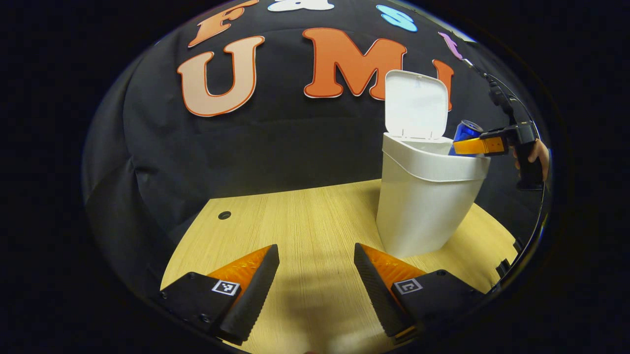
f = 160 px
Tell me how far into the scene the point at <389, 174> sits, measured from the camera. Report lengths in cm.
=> 30.3
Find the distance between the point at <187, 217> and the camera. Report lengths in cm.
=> 48.7
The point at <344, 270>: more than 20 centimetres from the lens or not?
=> yep
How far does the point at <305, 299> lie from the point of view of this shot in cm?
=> 22.1
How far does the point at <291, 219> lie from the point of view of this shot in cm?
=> 45.0
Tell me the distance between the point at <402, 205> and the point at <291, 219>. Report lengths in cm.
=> 31.2
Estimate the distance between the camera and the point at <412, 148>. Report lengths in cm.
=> 19.0
